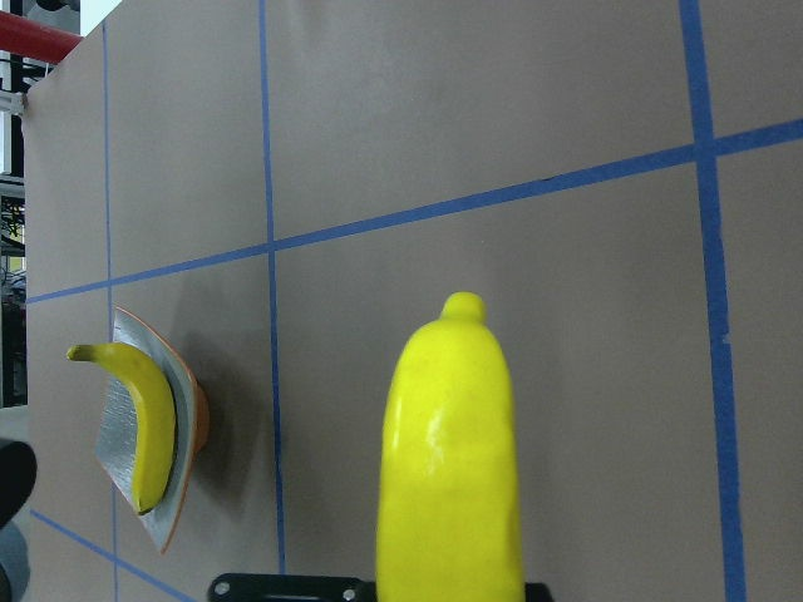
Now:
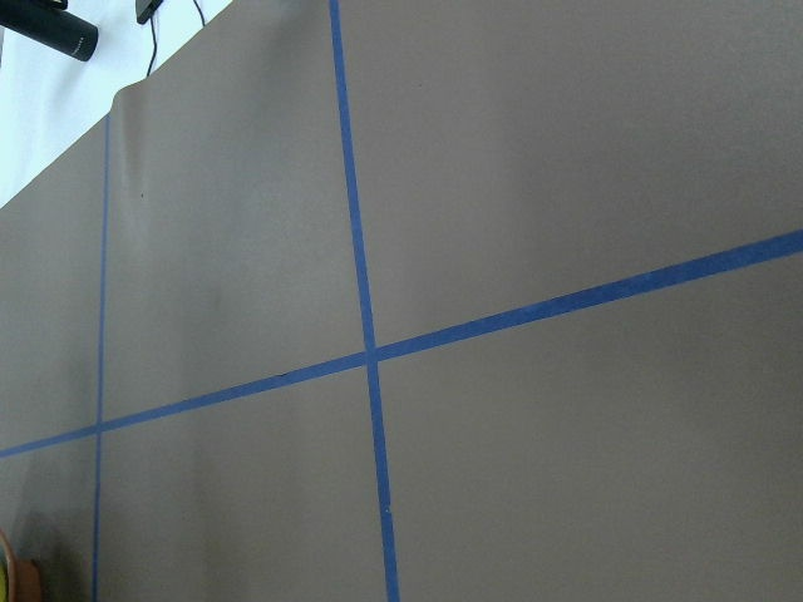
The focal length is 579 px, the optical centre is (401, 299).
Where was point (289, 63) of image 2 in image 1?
out of view
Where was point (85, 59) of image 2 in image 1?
out of view
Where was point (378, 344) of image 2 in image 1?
[717, 134]
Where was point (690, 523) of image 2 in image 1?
out of view
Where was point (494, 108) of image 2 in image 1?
out of view
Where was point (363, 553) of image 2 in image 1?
[674, 388]
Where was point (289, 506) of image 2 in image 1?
[554, 332]
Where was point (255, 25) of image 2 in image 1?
out of view
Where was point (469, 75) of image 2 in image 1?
out of view
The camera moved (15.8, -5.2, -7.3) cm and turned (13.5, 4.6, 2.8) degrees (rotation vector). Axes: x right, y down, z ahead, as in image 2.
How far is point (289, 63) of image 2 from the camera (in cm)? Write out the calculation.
Match in image 1: out of view, so can't triangulate
Depth by eye ≈ 52.0 cm
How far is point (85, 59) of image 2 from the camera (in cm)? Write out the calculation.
Match in image 1: out of view, so can't triangulate
Depth by eye ≈ 109.3 cm
